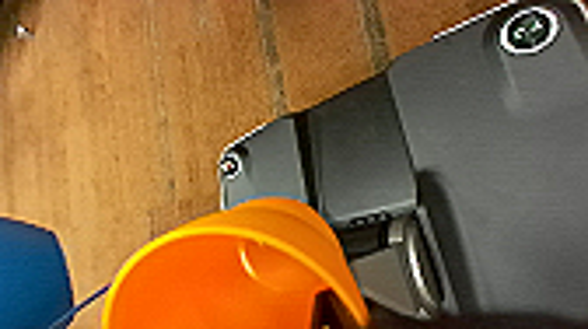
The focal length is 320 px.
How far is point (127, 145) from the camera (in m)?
1.44
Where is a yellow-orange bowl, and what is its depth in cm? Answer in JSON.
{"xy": [232, 271], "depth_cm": 18.5}
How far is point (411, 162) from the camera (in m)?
0.47
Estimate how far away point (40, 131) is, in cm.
201.2
